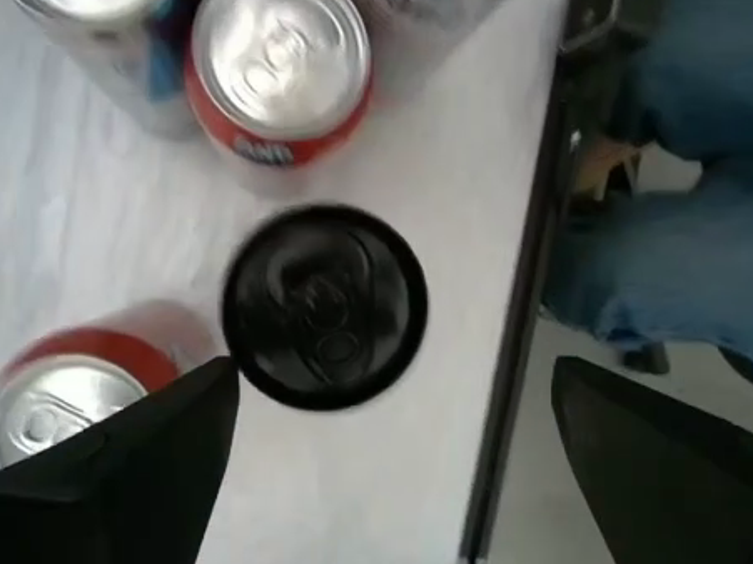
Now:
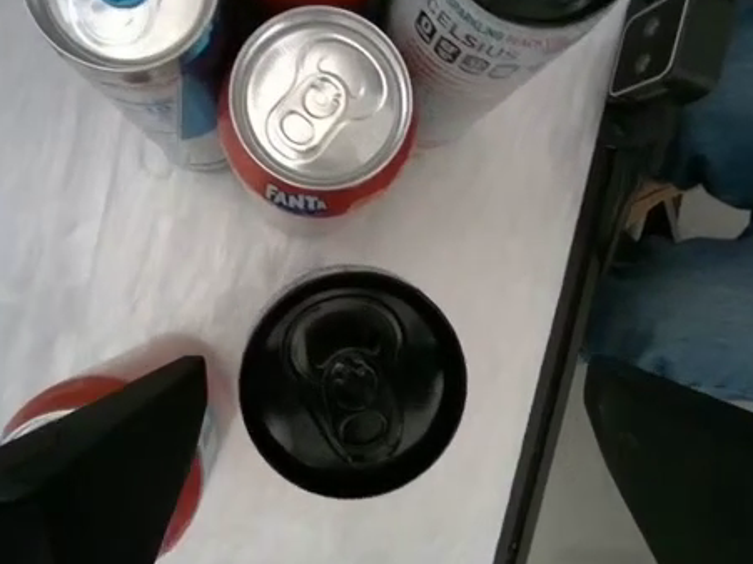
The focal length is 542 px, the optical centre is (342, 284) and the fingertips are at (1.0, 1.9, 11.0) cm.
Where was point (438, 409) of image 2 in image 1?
[406, 327]
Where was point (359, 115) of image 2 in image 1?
[319, 65]
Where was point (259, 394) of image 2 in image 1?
[240, 325]
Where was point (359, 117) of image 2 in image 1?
[319, 67]
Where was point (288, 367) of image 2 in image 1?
[264, 296]
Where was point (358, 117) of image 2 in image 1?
[318, 67]
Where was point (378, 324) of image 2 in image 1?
[346, 252]
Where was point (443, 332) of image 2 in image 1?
[406, 259]
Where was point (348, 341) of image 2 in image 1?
[319, 268]
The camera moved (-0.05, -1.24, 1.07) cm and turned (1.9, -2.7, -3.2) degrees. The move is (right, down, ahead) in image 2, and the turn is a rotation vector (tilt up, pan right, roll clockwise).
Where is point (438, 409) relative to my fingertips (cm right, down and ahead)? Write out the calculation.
Match in image 1: (406, 327)
Lens distortion: small
Corrected for the turn = (406, 327) rotated by (-1.9, 2.7, 3.2) degrees = (429, 350)
Parallax in y = 350 - 409 = -59 px
Pixels from centre = 350 - 284 = 66 px
Depth = (focal length × move down - pixels from centre × move ahead) / parallax = (542 × (-1.24) - 66 × 1.07) / (-59) = (-672.08 - 70.62) / (-59) = -742.7 / (-59) = 12.6 cm
Right of the camera = (x - centre x) × depth / focal length = (438 - 342) × 12.6 / 542 = 2.2 cm
Down from the camera = (y - centre y) × depth / focal length = (409 - 284) × 12.6 / 542 = 2.9 cm
Offset = (right, down, depth) - fingertips = (2.2, 2.9, 12.6) - (1.0, 1.9, 11.0) = (1.2, 1.0, 1.6) cm
Would closing now pinch that exact spot? maybe
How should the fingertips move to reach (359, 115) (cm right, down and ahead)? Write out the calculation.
Match in image 1: (319, 65)
Lens distortion: small
Corrected for the turn = (319, 65) rotated by (-1.9, 2.7, 3.2) degrees = (356, 85)
Parallax in y = 85 - 115 = -30 px
Pixels from centre = 85 - 284 = -199 px
Depth = (focal length × move down - pixels from centre × move ahead) / parallax = (542 × (-1.24) - (-199) × 1.07) / (-30) = (-672.08 - (-212.93)) / (-30) = -459.15 / (-30) = 15.3 cm
Right of the camera = (x - centre x) × depth / focal length = (359 - 342) × 15.3 / 542 = 0.5 cm
Down from the camera = (y - centre y) × depth / focal length = (115 - 284) × 15.3 / 542 = -4.8 cm
Offset = (right, down, depth) - fingertips = (0.5, -4.8, 15.3) - (1.0, 1.9, 11.0) = (-0.5, -6.7, 4.3) cm
Would closing now pinch that exact spot? no
